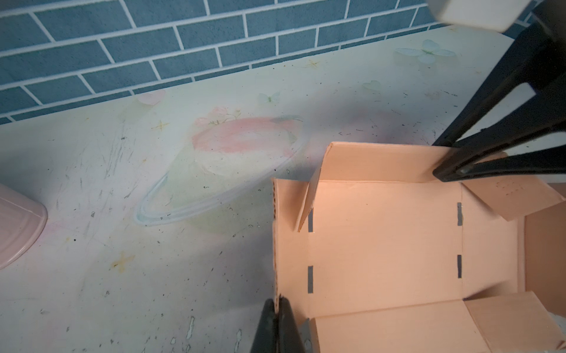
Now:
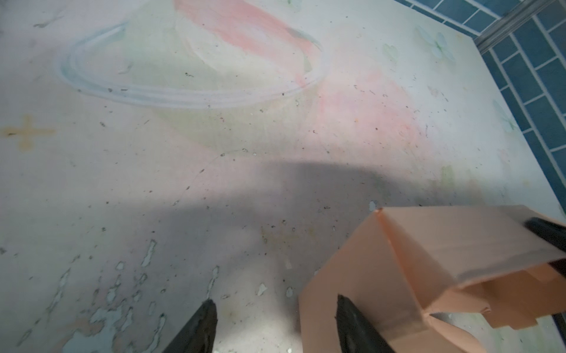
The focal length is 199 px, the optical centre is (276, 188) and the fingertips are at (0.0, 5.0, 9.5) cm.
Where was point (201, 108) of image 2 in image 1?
[216, 207]
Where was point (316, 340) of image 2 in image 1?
out of view
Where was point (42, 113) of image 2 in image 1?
[128, 247]
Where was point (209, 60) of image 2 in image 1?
[218, 170]
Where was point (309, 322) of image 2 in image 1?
out of view
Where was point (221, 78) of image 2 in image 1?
[227, 179]
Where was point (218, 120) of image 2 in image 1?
[228, 210]
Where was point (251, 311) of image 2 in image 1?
out of view
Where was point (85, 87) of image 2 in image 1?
[148, 222]
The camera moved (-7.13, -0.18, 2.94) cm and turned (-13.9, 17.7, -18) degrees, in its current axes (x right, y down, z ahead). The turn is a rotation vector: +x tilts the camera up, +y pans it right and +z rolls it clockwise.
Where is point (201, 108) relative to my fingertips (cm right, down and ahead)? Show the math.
In image 1: (216, 207)
Lens distortion: small
Without the rotation = (216, 207) rotated by (13.9, -17.7, 18) degrees = (143, 124)
Shift in x = 143 - 201 = -58 px
Pixels from centre = 143 - 276 = -133 px
Depth = (focal length × move right - pixels from centre × move ahead) / shift = (199 × (-7.13) - (-133) × 2.94) / (-58) = (-1418.87 - (-391.02)) / (-58) = -1027.85 / (-58) = 17.7 cm
Right of the camera ≈ -6.8 cm
Down from the camera ≈ -6.7 cm
Offset = (right, down, depth) - fingertips = (-6.8, -6.7, 17.7) - (0.0, 5.0, 9.5) = (-6.8, -11.7, 8.2) cm
Between the fingers? no
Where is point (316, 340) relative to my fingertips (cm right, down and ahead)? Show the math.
In image 1: out of view, so can't triangulate
Estimated depth ≈ 12.5 cm
Right of the camera ≈ 2.5 cm
Down from the camera ≈ 8.9 cm
Offset = (right, down, depth) - fingertips = (2.5, 8.9, 12.5) - (0.0, 5.0, 9.5) = (2.5, 3.9, 3.0) cm
Between the fingers? no
